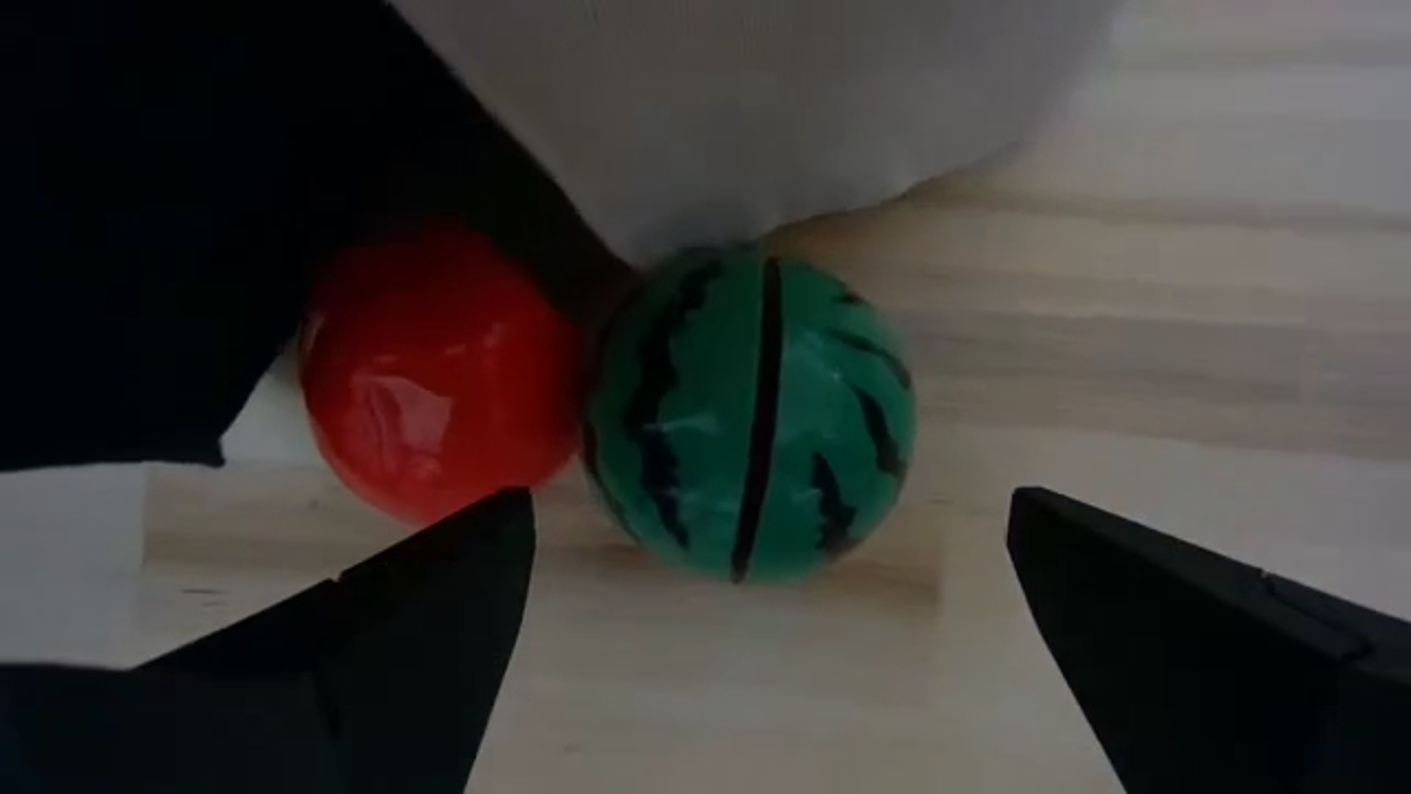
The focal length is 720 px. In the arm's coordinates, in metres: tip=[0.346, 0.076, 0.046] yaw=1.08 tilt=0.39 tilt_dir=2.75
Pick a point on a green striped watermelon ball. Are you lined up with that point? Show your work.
Green striped watermelon ball: at (746, 415)
Going straight down, the gripper lands at: (776, 528)
Offset right in the picture ~ -0.004 m
Offset up in the picture ~ 0.017 m
Picture right, in the arm's axes = (cos(yaw), sin(yaw)) = (cos(1.08), sin(1.08)) = (0.471, 0.882)
Picture up, in the arm's axes = (-sin(yaw), cos(yaw)) = (-0.882, 0.471)
Move = offset right * picture right + offset up * picture up = -0.004 * (0.471, 0.882) + 0.017 * (-0.882, 0.471) = (-0.017, 0.004) m
New position = tip + move = (0.346, 0.076) + (-0.017, 0.004) = (0.329, 0.080) m
Distance to move = sqrt((-0.017)**2 + 0.004**2) = 0.017 m
Lined up (within 0.02 m)? 0.017 < 0.02, so yes
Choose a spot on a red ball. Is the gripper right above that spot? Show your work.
Red ball: at (431, 362)
Going straight down, the gripper lands at: (776, 528)
Offset right in the picture ~ -0.055 m
Offset up in the picture ~ 0.026 m
Picture right, in the arm's axes = (cos(yaw), sin(yaw)) = (cos(1.08), sin(1.08)) = (0.471, 0.882)
Picture up, in the arm's axes = (-sin(yaw), cos(yaw)) = (-0.882, 0.471)
Move = offset right * picture right + offset up * picture up = -0.055 * (0.471, 0.882) + 0.026 * (-0.882, 0.471) = (-0.049, -0.036) m
New position = tip + move = (0.346, 0.076) + (-0.049, -0.036) = (0.297, 0.040) m
Distance to move = sqrt((-0.049)**2 + (-0.036)**2) = 0.061 m
Lined up (within 0.02 m)? 0.061 >= 0.02, so no
